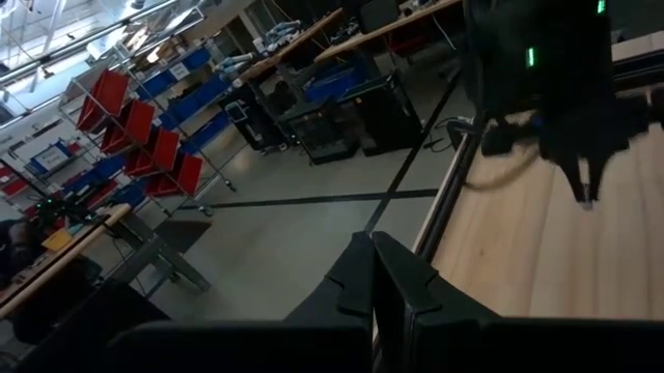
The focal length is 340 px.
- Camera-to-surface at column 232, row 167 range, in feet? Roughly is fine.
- 15 feet
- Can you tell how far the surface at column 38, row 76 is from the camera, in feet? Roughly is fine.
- 14 feet
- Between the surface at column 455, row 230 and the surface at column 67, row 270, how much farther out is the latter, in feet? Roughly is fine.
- 6 feet
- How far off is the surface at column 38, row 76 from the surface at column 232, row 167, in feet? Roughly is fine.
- 9 feet
